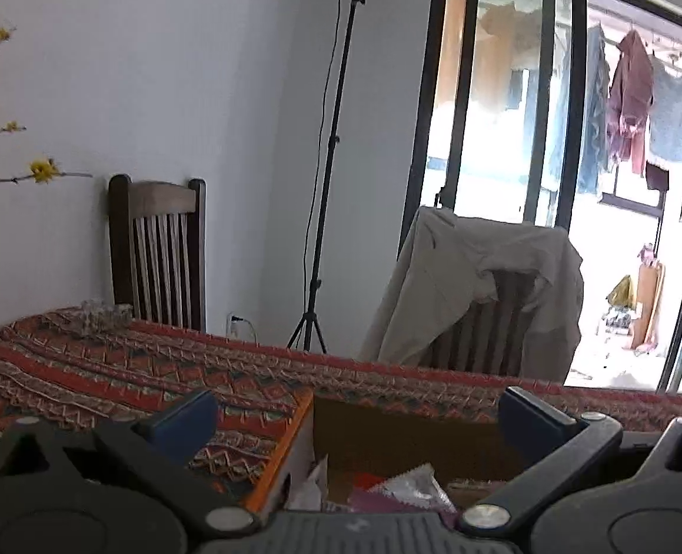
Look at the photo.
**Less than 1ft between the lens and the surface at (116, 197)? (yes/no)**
No

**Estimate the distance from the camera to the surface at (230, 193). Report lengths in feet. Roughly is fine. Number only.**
5

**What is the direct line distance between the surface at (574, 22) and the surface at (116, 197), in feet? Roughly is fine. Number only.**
7

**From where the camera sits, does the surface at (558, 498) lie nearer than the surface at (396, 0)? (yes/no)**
Yes

